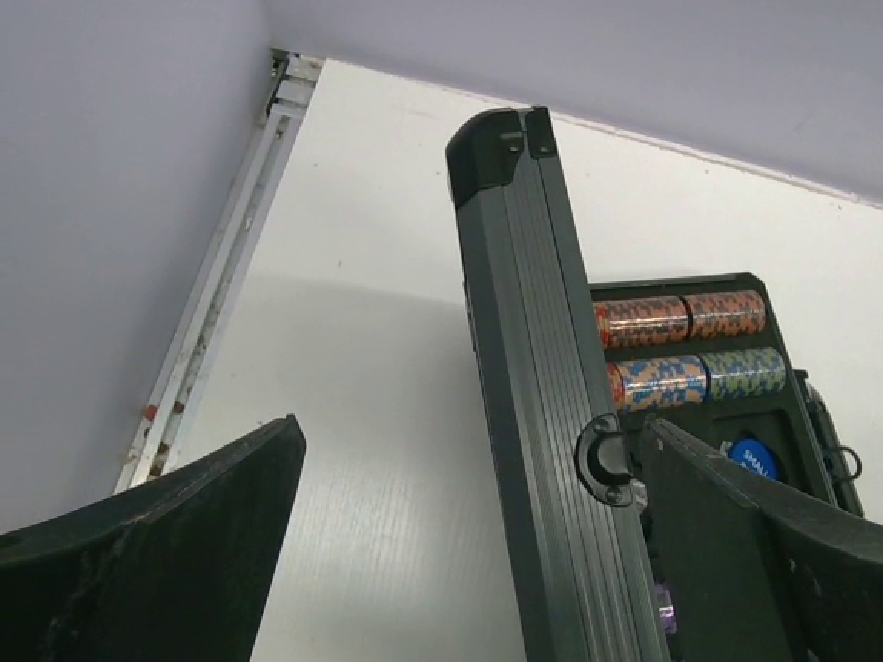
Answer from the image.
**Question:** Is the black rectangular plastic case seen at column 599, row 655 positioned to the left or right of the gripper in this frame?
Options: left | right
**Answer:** right

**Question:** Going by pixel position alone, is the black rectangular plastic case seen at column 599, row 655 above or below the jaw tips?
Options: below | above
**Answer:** below

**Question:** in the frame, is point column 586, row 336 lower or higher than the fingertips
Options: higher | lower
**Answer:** higher

